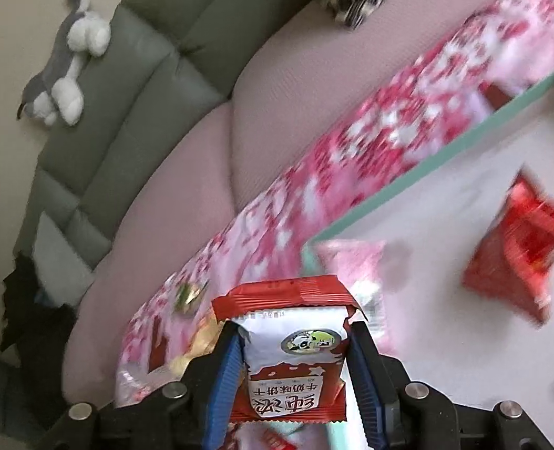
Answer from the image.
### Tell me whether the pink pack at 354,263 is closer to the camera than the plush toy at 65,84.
Yep

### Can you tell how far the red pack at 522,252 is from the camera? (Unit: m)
0.141m

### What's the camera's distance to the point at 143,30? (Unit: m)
0.870m

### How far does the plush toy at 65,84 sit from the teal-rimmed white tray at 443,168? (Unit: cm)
123.4cm

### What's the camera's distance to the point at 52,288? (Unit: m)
1.237m

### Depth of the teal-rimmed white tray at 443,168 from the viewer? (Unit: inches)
9.5in

